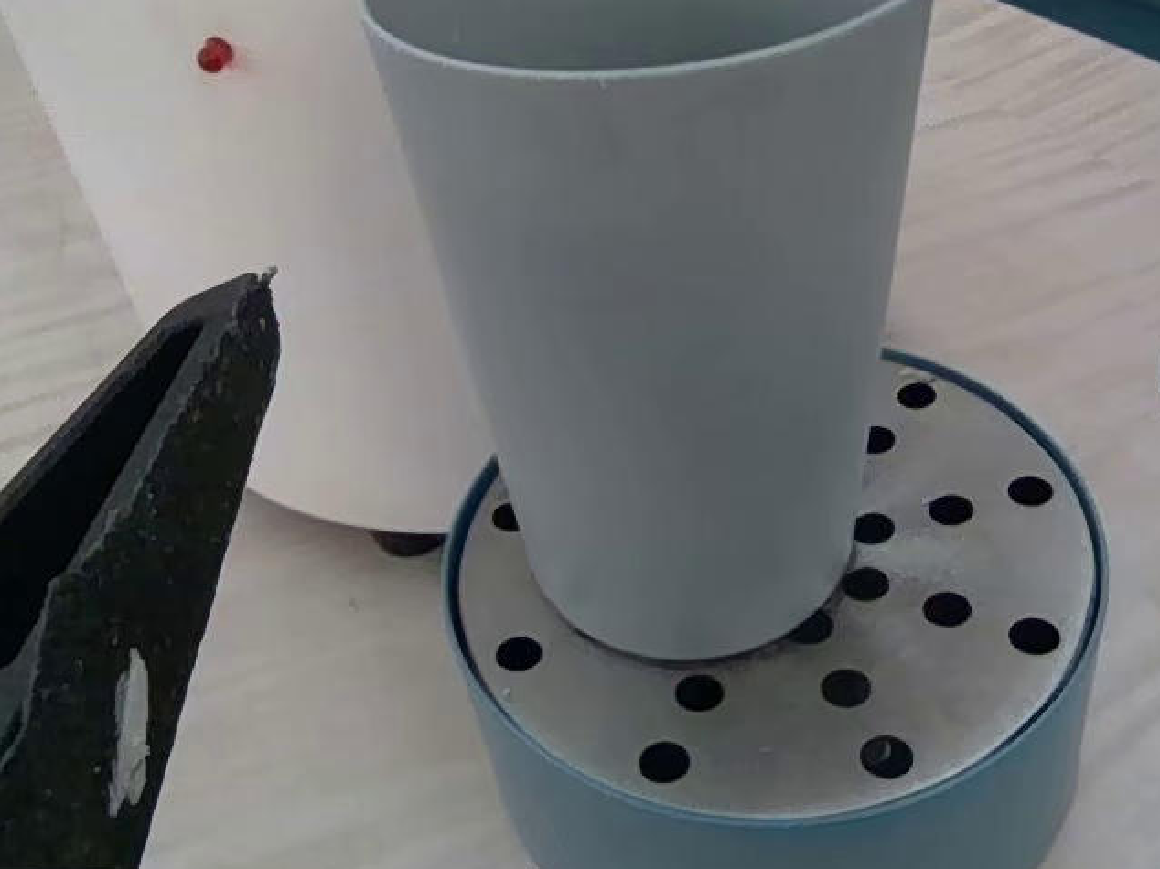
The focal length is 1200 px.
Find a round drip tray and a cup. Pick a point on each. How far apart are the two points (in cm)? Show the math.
Round drip tray: pixel (778, 826), depth ≈ 17.8 cm
Cup: pixel (657, 238), depth ≈ 14.6 cm
Gap across the image ≈ 8.6 cm
Depth gap = 17.8 − 14.6 = 3.2 cm
Distance = √(gap across the image² + depth gap²) = √(8.6² + 3.2²) = 9.2 cm
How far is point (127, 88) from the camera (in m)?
0.231
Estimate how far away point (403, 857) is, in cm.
23.1
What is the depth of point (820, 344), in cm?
16.9
